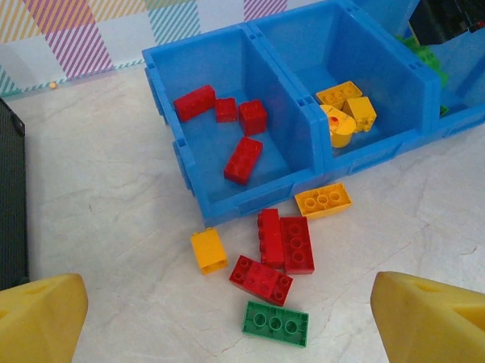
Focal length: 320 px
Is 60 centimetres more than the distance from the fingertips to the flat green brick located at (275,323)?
Yes

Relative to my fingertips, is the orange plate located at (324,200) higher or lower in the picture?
Higher

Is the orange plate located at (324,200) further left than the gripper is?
No

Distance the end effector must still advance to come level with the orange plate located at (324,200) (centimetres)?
~27.1 centimetres

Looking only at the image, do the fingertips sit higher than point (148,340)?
Yes

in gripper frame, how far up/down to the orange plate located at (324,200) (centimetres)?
Down 13.5 centimetres

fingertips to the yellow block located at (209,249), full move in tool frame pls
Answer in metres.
Left 0.018 metres, down 0.162 metres and forward 0.211 metres

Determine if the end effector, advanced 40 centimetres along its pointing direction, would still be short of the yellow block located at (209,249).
No

